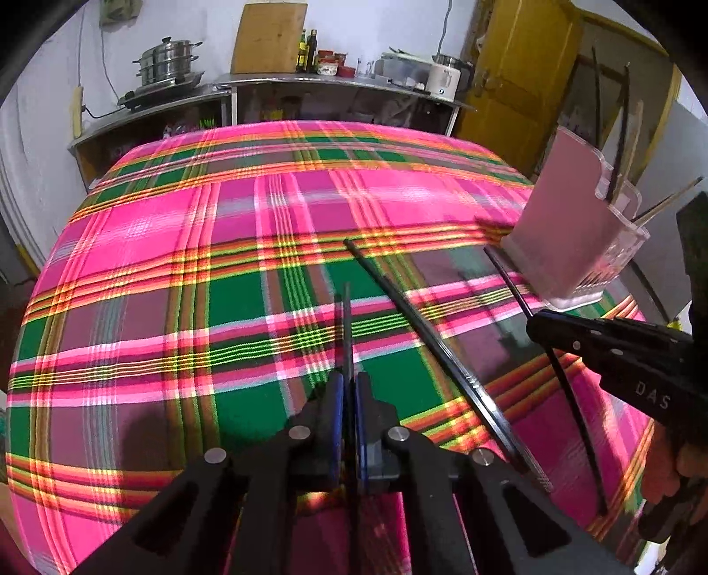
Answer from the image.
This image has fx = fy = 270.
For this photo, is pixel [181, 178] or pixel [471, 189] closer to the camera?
That would be pixel [181, 178].

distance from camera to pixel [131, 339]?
Roughly 124 millimeters from the viewpoint.

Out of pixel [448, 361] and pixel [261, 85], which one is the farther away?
Probably pixel [261, 85].

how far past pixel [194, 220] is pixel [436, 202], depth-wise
Pixel [436, 202] sits 68 millimeters further back.

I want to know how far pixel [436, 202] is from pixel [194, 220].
Best guess: 233 millimeters.

